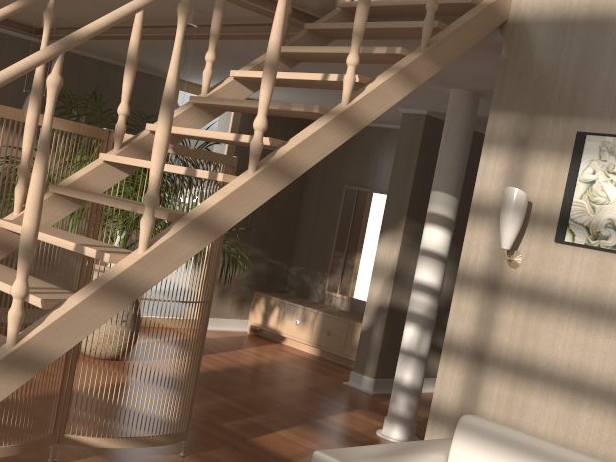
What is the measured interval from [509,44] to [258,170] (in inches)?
62.3

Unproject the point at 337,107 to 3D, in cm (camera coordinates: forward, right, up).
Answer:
(359, 12, 50)

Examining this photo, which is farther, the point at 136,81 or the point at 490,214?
the point at 136,81

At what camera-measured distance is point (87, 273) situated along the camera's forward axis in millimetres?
4260

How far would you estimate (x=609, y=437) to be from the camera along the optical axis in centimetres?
364

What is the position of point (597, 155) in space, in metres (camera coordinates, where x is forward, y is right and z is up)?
(3.81, 1.23, 0.32)

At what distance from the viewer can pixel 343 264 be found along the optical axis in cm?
925

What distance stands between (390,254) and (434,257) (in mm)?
1532

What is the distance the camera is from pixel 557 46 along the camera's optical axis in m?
4.02

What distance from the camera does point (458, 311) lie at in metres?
4.23

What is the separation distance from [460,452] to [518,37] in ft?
6.32

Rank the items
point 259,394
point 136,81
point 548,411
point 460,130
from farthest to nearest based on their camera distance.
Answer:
point 136,81, point 259,394, point 460,130, point 548,411

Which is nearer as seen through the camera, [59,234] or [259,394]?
[59,234]

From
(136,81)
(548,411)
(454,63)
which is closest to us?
(548,411)

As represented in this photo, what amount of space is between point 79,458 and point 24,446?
1.44 feet

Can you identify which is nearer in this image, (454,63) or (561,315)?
(561,315)

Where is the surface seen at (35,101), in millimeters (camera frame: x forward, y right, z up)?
(3637, -1114, 528)

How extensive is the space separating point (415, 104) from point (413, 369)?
2.25 metres

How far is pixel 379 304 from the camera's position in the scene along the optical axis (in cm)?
750

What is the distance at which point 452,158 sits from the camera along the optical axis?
19.5 feet

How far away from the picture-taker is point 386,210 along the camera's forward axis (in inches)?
298

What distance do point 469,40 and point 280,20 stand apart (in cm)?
114

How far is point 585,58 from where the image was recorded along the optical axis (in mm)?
3917
